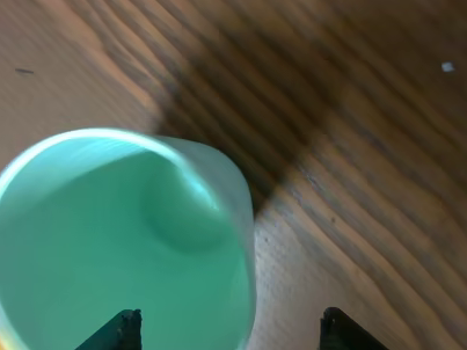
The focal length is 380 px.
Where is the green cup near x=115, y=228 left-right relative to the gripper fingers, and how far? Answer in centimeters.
4.3cm to the left, roughly.
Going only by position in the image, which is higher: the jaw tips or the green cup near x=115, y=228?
In the image, the green cup near x=115, y=228 appears higher than the jaw tips.
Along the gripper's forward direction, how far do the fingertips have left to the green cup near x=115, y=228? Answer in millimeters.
62mm forward.
